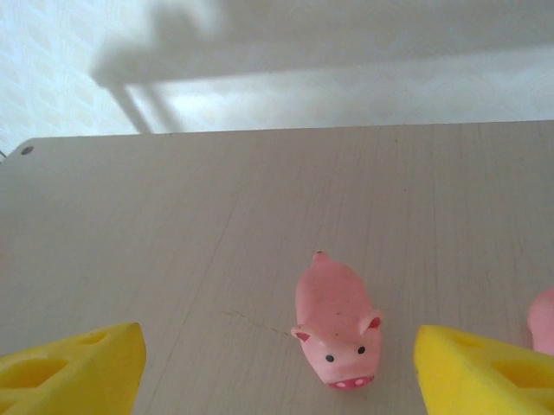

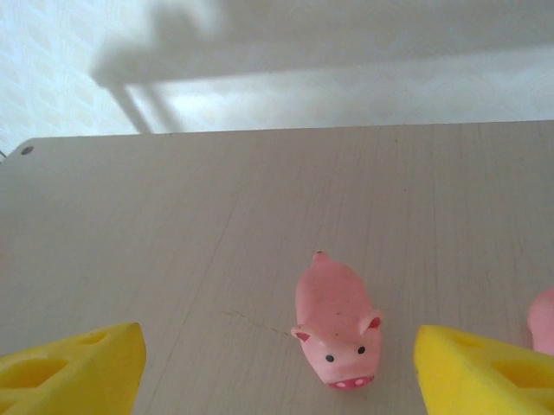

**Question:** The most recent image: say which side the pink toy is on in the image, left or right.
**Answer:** right

